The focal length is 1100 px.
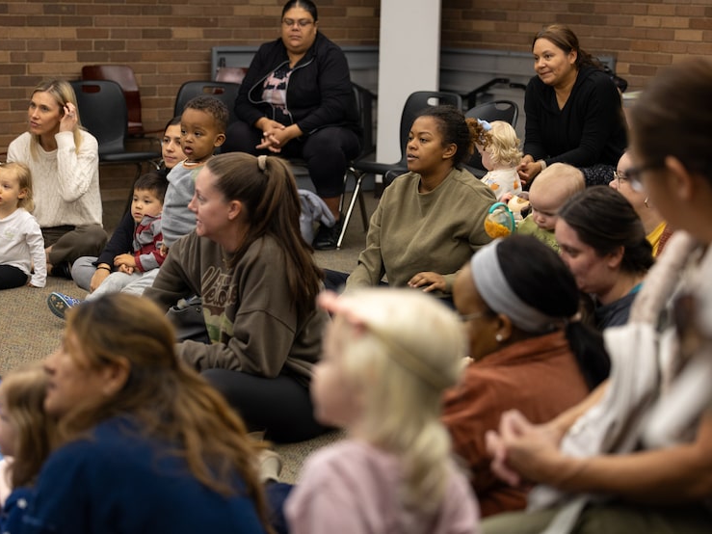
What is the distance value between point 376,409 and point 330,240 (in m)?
5.10

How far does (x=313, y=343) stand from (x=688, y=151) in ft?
6.73

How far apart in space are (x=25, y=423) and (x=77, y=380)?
1.09 ft

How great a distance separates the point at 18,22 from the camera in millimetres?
7656

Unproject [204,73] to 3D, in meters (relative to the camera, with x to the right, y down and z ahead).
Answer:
(-1.17, -1.49, 8.45)

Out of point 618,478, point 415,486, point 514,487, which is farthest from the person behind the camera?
point 514,487

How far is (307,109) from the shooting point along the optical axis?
6.66m

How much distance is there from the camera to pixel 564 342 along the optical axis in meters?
2.25

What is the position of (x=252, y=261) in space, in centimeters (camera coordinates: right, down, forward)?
(-31, -2, 332)

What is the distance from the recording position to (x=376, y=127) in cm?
883

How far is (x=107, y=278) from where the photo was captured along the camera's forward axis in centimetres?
484

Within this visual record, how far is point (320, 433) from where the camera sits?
3721 mm

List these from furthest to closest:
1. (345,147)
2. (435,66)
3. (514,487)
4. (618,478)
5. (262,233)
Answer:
(435,66)
(345,147)
(262,233)
(514,487)
(618,478)

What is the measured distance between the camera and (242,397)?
339cm

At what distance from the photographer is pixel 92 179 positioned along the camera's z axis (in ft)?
19.8

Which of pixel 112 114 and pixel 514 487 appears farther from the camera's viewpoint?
pixel 112 114

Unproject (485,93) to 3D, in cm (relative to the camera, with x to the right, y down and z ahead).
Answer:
(99, -134, 847)

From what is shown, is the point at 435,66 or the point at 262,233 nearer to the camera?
the point at 262,233

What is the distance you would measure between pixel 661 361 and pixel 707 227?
0.94 feet

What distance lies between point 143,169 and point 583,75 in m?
3.98

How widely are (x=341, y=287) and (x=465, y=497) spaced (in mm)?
2814

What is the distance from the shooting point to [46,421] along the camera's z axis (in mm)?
2207

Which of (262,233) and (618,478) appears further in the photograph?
(262,233)
